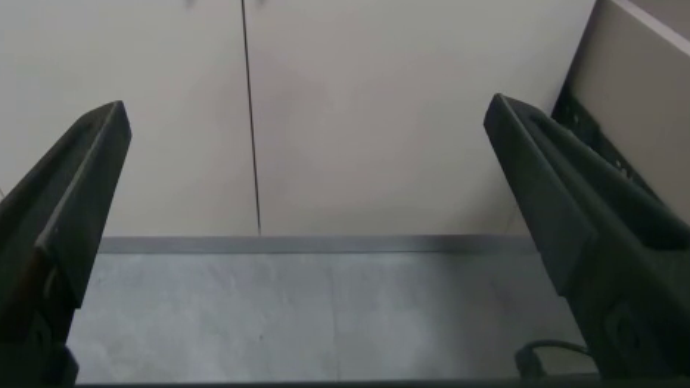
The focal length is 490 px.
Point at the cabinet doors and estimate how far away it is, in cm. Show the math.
Pixel: (394, 42)
Opposite edges: (248, 49), (574, 49)
Size in pixels = 574 - 248 = 326 px
Real size ≈ 38.8 cm
Depth = focal length * real size / size in pixels = 490 * 38.8 / 326 = 58.3 cm
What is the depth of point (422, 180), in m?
0.711
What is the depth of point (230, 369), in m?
0.732
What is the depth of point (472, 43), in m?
0.571
